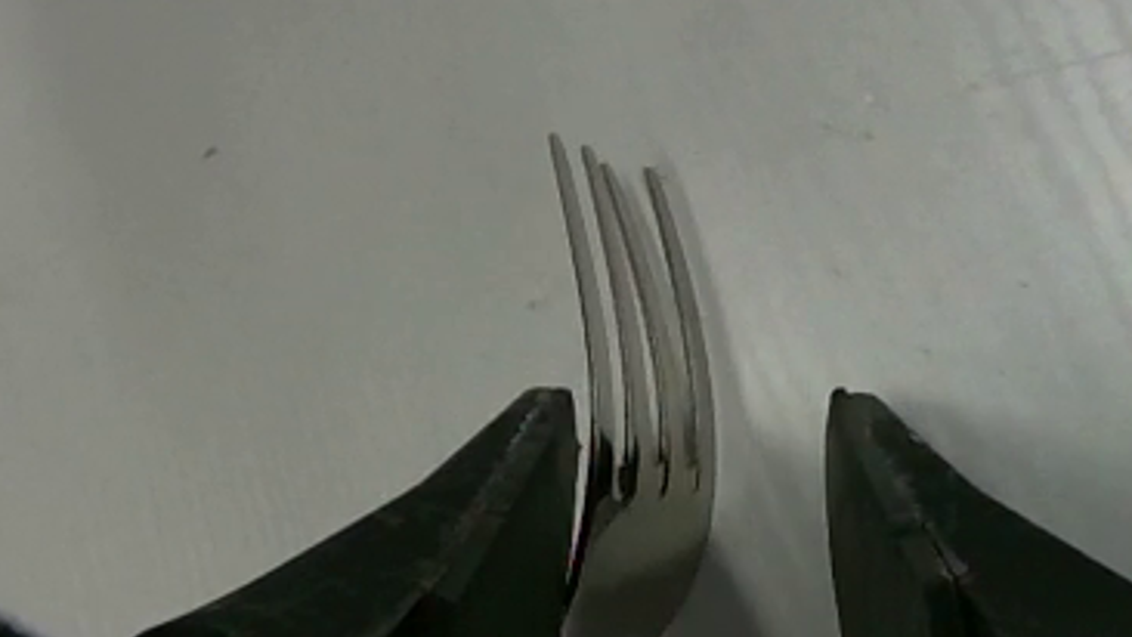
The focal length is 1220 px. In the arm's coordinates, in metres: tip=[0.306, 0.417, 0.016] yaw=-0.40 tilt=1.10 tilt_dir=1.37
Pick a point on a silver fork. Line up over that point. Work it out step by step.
Silver fork: pixel (638, 313)
Going straight down, the gripper lands at: (730, 421)
Error right in the image ~ -0.014 m
Error up in the image ~ 0.015 m
Image right, in the arm's axes = (cos(yaw), sin(yaw)) = (cos(-0.40), sin(-0.40)) = (0.921, -0.389)
Image up, in the arm's axes = (-sin(yaw), cos(yaw)) = (0.389, 0.921)
Move = error right * image right + error up * image up = -0.014 * (0.921, -0.389) + 0.015 * (0.389, 0.921) = (-0.007, 0.019) m
Target = tip + move = (0.306, 0.417) + (-0.007, 0.019) = (0.299, 0.436) m
Distance to move = sqrt((-0.007)**2 + 0.019**2) = 0.02025 m
Already lined up (within 0.02 m)? 0.02025 >= 0.02, so no
